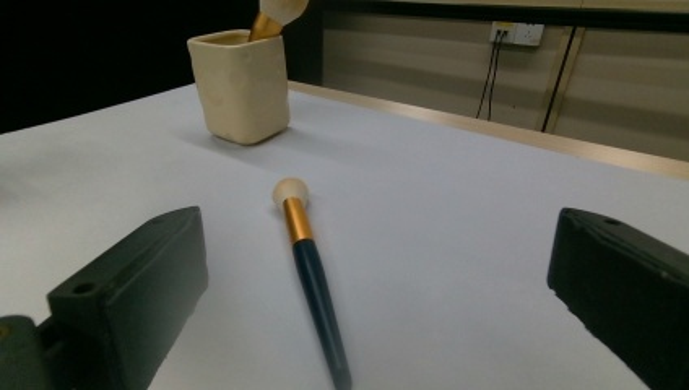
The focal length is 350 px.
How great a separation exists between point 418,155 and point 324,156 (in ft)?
0.325

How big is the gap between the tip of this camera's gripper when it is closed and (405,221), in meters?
0.169

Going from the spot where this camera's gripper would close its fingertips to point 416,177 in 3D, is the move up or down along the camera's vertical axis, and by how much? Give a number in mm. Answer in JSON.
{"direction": "up", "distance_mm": 22}

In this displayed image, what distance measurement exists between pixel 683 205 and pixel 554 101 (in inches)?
47.35

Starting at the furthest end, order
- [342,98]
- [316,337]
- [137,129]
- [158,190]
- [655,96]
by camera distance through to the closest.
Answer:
[655,96]
[342,98]
[137,129]
[158,190]
[316,337]

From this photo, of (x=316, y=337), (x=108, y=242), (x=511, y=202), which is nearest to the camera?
(x=316, y=337)

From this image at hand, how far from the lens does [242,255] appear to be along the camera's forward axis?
0.248 m

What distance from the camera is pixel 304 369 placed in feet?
0.580

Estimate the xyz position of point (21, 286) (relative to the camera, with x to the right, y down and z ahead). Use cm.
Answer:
(-20.8, 6.0, 22.7)

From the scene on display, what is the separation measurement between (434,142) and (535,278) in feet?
0.684

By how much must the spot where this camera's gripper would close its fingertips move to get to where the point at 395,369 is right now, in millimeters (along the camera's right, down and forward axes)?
(17, 81, 64)

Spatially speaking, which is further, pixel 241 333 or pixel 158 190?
pixel 158 190

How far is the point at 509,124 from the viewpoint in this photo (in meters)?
1.438

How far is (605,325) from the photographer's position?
0.231 ft

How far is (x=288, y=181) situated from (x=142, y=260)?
0.218m

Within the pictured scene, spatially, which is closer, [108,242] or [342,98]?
[108,242]

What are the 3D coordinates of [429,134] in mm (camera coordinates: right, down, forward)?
(101, -71, 416)

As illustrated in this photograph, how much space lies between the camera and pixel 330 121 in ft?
1.502

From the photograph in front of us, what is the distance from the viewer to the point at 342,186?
323mm

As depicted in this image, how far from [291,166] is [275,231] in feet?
0.337

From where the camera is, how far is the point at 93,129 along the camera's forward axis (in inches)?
17.84

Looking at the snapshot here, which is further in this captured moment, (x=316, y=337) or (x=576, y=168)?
(x=576, y=168)

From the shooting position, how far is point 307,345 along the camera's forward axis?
18.8cm

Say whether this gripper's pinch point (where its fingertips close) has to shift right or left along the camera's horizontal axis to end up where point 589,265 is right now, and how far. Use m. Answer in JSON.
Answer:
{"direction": "right", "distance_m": 0.042}

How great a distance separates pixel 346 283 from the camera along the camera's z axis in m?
0.224

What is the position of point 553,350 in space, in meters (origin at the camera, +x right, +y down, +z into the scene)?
(0.109, 0.081, 0.182)
